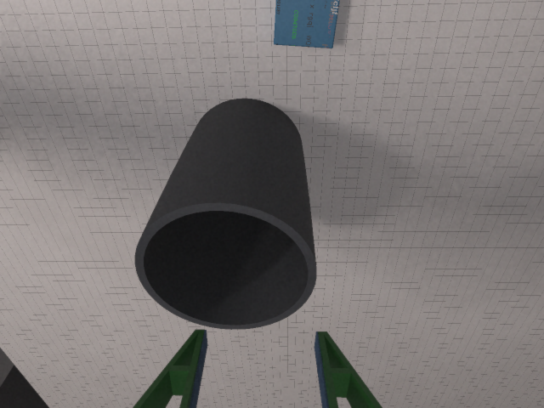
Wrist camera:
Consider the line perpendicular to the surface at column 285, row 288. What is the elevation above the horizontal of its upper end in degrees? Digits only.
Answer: 0
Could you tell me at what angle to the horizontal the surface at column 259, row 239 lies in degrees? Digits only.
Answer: 89
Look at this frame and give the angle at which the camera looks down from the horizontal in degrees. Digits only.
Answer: 53
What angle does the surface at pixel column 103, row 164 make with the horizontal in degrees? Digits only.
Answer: 0
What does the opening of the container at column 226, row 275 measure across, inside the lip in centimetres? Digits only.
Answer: 9
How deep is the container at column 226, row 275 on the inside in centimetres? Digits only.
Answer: 13
